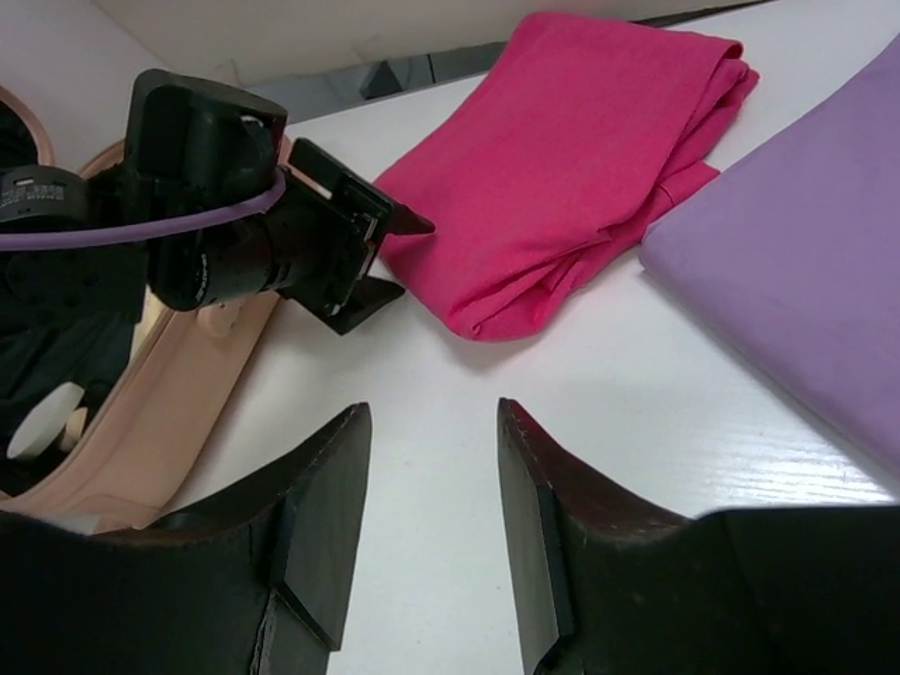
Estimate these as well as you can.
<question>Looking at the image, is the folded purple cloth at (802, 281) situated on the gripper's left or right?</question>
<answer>right</answer>
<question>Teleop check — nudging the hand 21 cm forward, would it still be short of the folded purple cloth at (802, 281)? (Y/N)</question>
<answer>N</answer>
